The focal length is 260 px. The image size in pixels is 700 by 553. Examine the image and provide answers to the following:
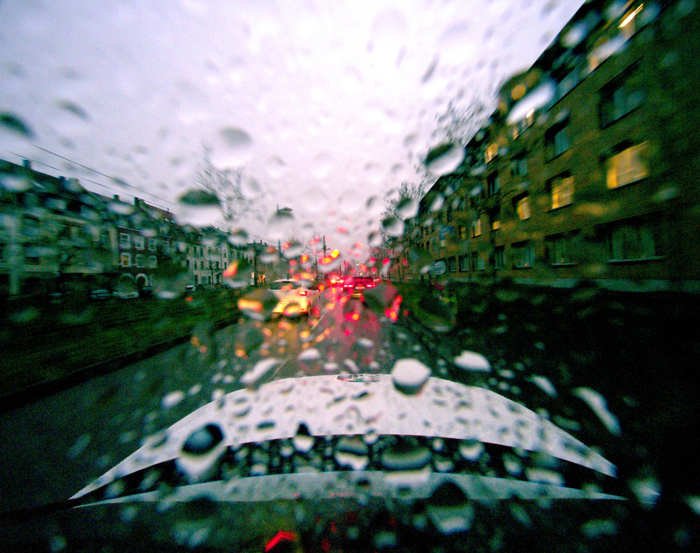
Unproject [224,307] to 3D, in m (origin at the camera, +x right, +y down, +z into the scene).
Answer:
(-6.72, 1.66, 13.49)

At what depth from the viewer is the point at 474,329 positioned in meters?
6.81

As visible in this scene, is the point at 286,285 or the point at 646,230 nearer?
the point at 286,285

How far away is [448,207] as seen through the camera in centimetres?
872

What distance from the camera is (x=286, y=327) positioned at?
8920 millimetres

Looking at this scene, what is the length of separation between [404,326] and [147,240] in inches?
2180

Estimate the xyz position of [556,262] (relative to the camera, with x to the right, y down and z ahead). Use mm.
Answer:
(13099, -775, 17014)

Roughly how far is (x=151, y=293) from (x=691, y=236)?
45.8 m

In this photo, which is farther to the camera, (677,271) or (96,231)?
(96,231)

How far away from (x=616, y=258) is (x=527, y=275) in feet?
21.1

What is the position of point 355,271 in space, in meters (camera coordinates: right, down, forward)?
(0.01, -0.17, 13.03)

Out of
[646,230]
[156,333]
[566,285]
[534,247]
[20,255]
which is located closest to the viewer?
[156,333]

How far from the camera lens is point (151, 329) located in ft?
24.5

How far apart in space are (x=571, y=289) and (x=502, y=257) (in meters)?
9.45

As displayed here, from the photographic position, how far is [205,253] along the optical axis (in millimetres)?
65080

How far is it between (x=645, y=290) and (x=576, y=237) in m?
4.79

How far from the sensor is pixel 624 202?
1215 centimetres

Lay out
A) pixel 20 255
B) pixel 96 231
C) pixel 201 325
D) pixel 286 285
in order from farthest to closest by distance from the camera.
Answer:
pixel 96 231 → pixel 20 255 → pixel 286 285 → pixel 201 325

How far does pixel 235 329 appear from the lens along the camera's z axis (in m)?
8.52

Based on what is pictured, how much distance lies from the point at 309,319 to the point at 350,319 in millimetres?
4000

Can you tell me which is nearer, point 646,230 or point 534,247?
point 646,230

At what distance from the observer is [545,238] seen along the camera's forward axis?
17405 mm

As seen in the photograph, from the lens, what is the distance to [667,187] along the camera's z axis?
10.3 metres
